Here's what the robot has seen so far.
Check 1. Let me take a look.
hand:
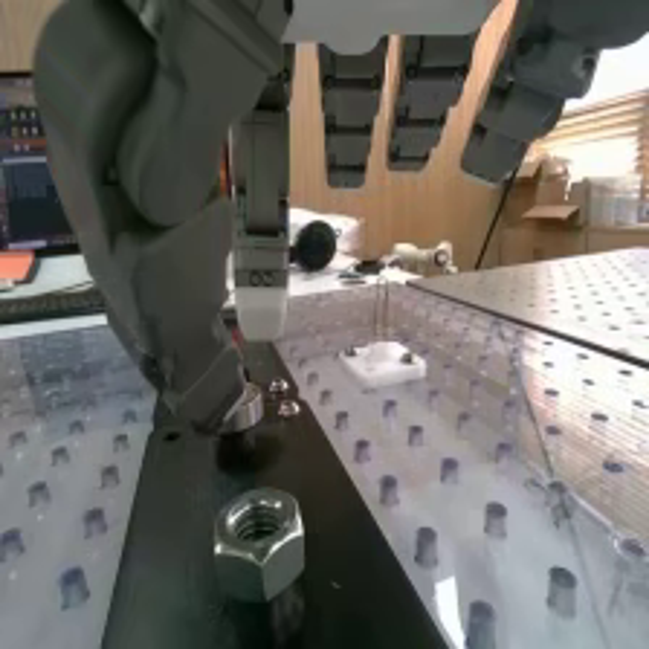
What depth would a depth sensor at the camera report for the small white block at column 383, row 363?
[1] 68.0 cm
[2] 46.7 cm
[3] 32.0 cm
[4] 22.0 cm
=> 4
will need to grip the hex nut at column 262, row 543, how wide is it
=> 1.8 cm
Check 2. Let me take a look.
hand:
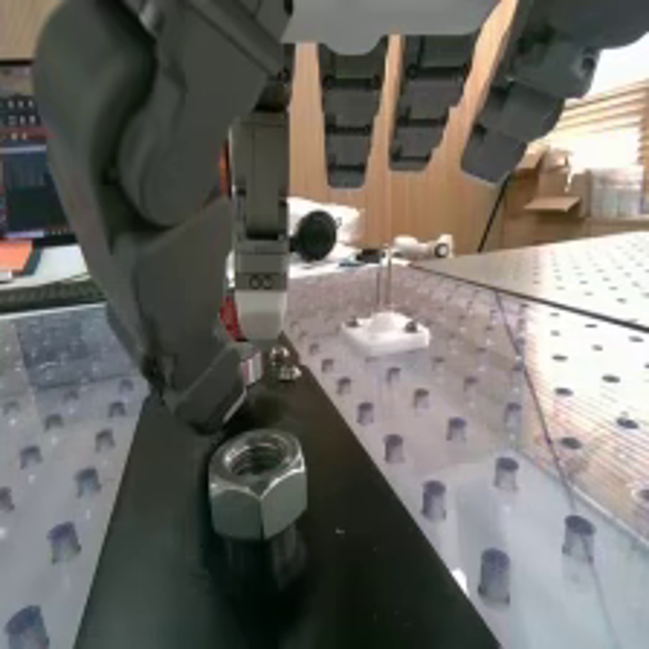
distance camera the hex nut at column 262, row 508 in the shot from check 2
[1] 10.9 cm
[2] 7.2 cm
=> 2
